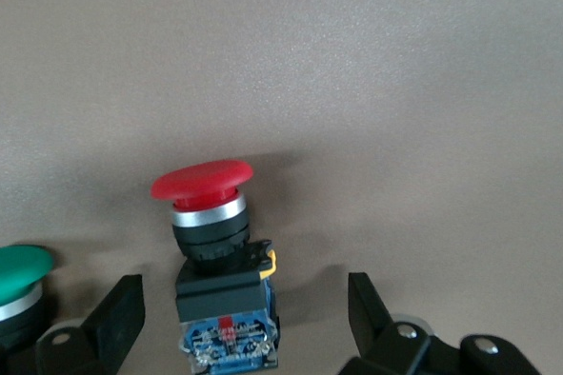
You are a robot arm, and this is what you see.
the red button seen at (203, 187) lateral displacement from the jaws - Left 1.4 cm
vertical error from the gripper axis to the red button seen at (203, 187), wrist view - Up 4.8 cm
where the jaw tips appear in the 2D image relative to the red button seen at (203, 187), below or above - Below
